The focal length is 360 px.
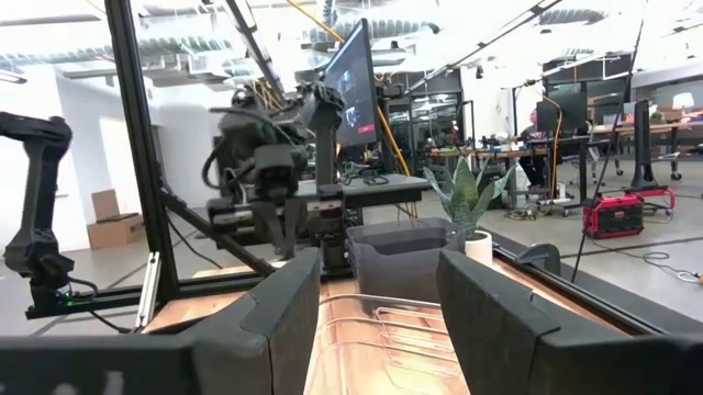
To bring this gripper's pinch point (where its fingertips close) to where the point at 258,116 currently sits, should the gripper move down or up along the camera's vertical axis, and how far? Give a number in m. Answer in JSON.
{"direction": "up", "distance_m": 0.128}

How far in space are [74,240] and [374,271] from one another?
5.071 m

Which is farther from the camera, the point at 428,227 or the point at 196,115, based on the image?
the point at 196,115

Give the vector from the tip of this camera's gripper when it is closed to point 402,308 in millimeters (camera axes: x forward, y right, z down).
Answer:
(487, 80, 167)

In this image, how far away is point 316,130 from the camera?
0.751 metres

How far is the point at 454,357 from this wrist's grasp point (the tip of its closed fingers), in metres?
0.424

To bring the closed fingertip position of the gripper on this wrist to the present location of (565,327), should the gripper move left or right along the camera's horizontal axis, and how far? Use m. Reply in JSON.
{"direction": "right", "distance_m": 0.026}

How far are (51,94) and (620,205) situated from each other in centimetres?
665.4

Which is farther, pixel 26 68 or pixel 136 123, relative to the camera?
pixel 26 68

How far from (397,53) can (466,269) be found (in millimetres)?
5735

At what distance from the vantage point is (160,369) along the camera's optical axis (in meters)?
0.035

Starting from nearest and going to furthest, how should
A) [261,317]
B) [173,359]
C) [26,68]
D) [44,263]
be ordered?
[173,359] < [261,317] < [44,263] < [26,68]

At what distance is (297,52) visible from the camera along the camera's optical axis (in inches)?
185.00

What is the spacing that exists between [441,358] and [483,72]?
5.787 meters

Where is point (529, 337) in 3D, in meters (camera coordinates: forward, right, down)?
(0.060, 0.031, 0.023)

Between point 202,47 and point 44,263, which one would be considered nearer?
point 44,263

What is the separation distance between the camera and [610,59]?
522.5 centimetres

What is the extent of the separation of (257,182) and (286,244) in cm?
8.9

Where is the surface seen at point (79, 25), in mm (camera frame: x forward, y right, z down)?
(3951, -3014, -1941)

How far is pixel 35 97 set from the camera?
4087 mm

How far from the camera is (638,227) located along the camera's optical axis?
12.706 ft

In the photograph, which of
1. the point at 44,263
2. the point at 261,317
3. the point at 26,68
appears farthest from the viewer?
the point at 26,68

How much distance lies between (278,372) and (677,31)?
7083 mm

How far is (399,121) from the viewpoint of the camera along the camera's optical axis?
5434 mm

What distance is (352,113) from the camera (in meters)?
1.361

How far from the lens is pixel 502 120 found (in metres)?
5.551

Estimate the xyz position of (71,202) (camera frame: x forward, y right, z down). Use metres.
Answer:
(4.333, -3.399, 0.047)
